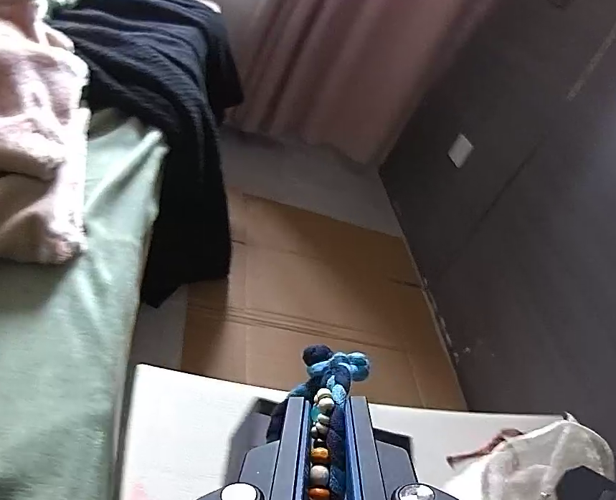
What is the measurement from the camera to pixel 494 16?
1262 millimetres

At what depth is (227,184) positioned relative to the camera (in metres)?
1.31

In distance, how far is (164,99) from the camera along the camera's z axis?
55.1 cm

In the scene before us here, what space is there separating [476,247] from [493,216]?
3.89 inches

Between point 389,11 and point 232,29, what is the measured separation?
1.708 feet

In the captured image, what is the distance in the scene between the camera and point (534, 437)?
0.475ft

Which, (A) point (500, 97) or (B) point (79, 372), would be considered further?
(A) point (500, 97)

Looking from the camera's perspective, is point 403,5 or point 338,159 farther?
point 338,159

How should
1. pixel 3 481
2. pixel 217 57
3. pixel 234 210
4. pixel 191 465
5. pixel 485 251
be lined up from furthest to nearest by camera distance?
pixel 234 210 > pixel 485 251 > pixel 217 57 > pixel 191 465 > pixel 3 481

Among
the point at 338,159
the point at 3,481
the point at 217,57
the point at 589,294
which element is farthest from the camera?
the point at 338,159

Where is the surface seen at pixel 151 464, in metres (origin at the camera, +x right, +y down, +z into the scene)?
(-0.095, 0.126, 0.230)

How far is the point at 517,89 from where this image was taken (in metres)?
1.11

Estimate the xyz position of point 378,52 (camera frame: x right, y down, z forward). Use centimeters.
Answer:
(23.5, -68.7, 140.8)

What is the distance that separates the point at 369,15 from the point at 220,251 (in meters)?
0.95

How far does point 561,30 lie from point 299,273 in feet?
3.29

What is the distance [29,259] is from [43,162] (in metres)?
0.08

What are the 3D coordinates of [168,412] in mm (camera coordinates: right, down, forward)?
(-92, 104, 262)

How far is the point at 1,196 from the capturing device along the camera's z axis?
0.27 m

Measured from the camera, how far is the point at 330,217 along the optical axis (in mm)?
1402

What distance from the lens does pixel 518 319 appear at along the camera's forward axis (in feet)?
3.06

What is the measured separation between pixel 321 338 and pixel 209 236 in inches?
13.88

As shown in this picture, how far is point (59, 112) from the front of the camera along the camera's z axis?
1.211 feet

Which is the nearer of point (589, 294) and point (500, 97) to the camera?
point (589, 294)
